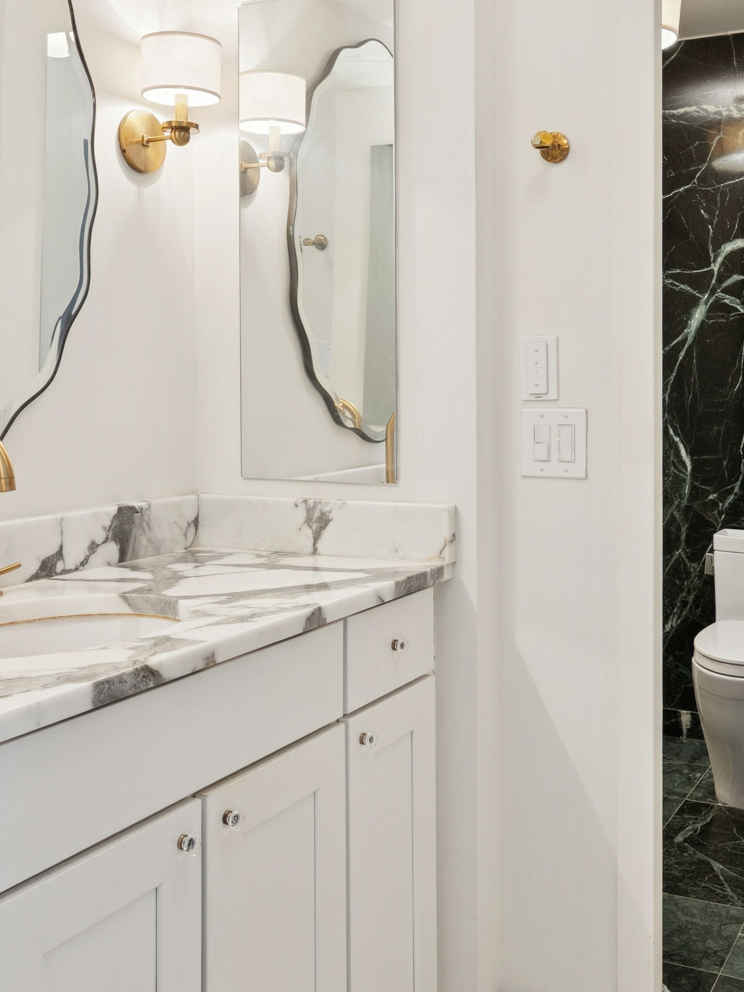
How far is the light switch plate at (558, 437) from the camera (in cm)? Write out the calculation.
Opposite edges: (554, 406), (554, 478)
Real size ≈ 13.0 cm
Size in pixels = 478 - 406 = 72 px
Focal length ≈ 1080 px
Depth = focal length × real size / size in pixels = 1080 × 13.0 / 72 = 195.0 cm
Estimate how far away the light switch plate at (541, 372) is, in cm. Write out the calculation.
Opposite edges: (537, 336), (540, 400)
Real size ≈ 11.6 cm
Size in pixels = √((540 - 537)² + (400 - 336)²) = 64 px
Depth = focal length × real size / size in pixels = 1080 × 11.6 / 64 = 195.8 cm
